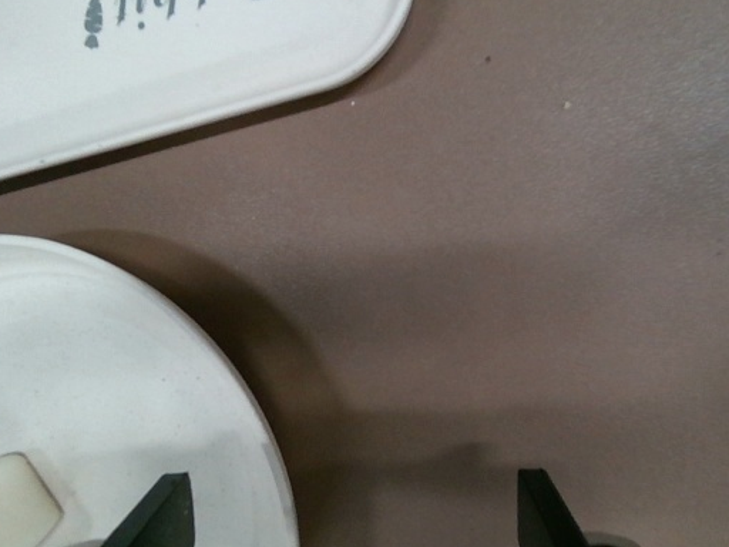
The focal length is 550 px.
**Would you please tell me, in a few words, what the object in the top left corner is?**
A white tray with dark lettering

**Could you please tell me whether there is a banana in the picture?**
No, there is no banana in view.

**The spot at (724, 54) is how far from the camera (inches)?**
It's 5.6 inches away.

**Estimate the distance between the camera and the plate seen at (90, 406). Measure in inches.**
8.0 inches from the camera.

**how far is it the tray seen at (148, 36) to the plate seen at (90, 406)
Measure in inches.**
Close to 5.1 inches.

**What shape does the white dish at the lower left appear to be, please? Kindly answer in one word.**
Round

